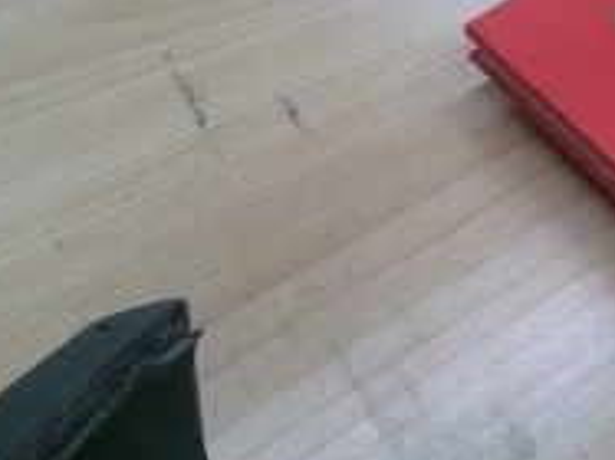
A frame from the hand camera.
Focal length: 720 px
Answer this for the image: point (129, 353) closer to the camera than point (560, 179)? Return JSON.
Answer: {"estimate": true}
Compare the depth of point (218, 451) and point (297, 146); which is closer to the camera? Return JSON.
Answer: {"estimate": "point (218, 451)"}
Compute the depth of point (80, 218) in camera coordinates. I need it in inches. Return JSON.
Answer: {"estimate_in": 7.2}
